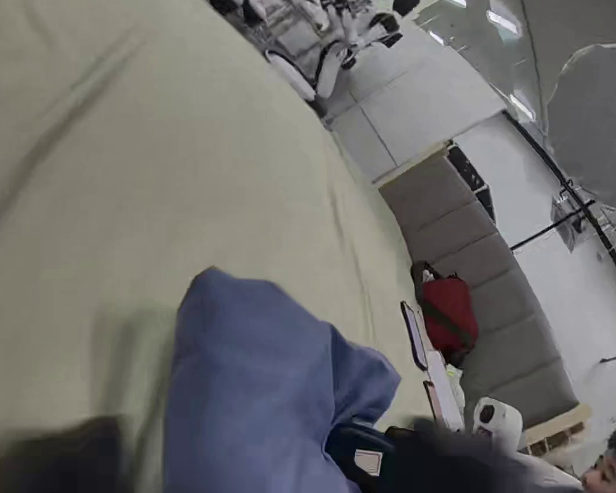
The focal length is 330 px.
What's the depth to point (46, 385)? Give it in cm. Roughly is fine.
The depth is 10 centimeters.
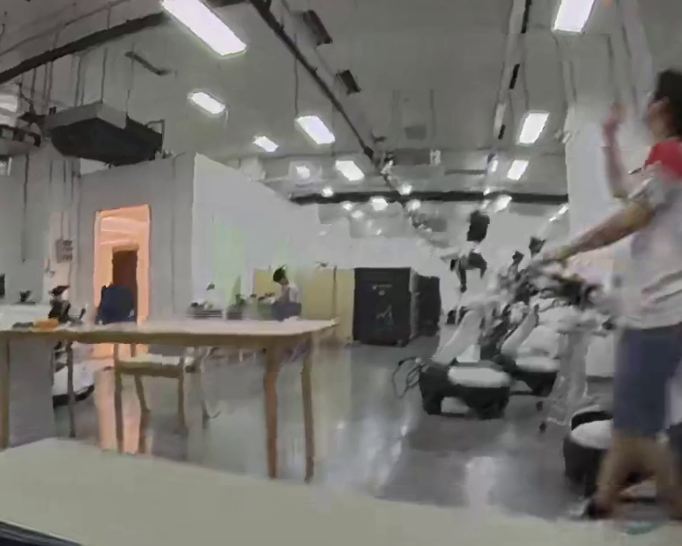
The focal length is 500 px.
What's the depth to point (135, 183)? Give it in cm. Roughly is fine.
The depth is 756 centimeters.
